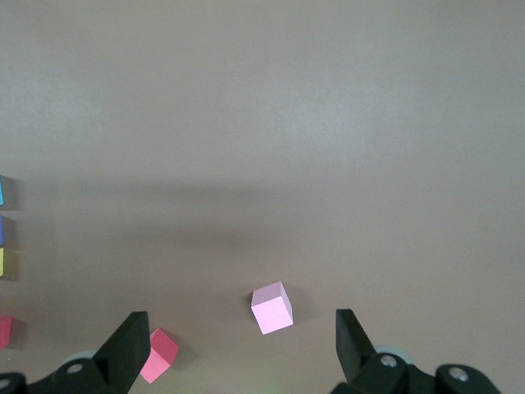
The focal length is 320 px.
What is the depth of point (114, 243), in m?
0.626
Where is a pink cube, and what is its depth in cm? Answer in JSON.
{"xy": [271, 303], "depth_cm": 57.0}
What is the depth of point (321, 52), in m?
0.556
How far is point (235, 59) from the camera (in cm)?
56.2
